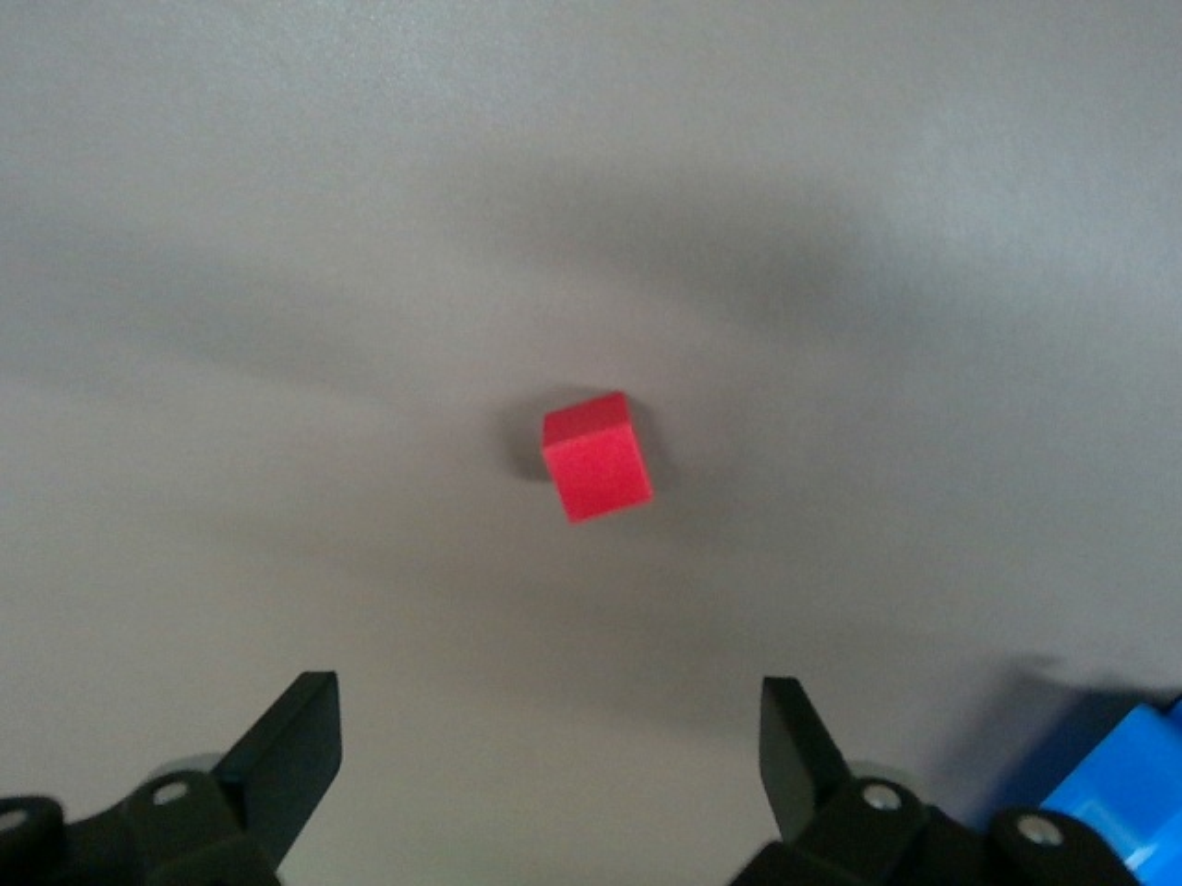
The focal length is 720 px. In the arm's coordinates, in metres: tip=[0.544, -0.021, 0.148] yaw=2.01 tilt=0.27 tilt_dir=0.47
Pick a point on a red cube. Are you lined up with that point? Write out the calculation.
Red cube: at (597, 456)
Spot straight below the gripper: (565, 508)
Gap right in the picture ≈ 0.013 m
Gap up in the picture ≈ 0.020 m
Picture right, in the arm's axes = (cos(yaw), sin(yaw)) = (cos(2.01), sin(2.01)) = (-0.425, 0.905)
Picture up, in the arm's axes = (-sin(yaw), cos(yaw)) = (-0.905, -0.425)
Move = gap right * picture right + gap up * picture up = 0.013 * (-0.425, 0.905) + 0.020 * (-0.905, -0.425) = (-0.024, 0.003) m
New position = tip + move = (0.544, -0.021) + (-0.024, 0.003) = (0.520, -0.018) m
Distance to move = sqrt((-0.024)^2 + 0.003^2) = 0.024 m
Lined up (within 0.02 m)? 0.024 >= 0.02, so no
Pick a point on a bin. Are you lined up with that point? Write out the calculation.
Bin: at (1125, 787)
Spot straight below the gripper: (565, 508)
Gap right in the picture ≈ 0.253 m
Gap up in the picture ≈ -0.149 m
Picture right, in the arm's axes = (cos(yaw), sin(yaw)) = (cos(2.01), sin(2.01)) = (-0.425, 0.905)
Picture up, in the arm's axes = (-sin(yaw), cos(yaw)) = (-0.905, -0.425)
Move = gap right * picture right + gap up * picture up = 0.253 * (-0.425, 0.905) + (-0.149) * (-0.905, -0.425) = (0.027, 0.292) m
New position = tip + move = (0.544, -0.021) + (0.027, 0.292) = (0.571, 0.271) m
Distance to move = sqrt(0.027^2 + 0.292^2) = 0.293 m
Lined up (within 0.02 m)? 0.293 >= 0.02, so no
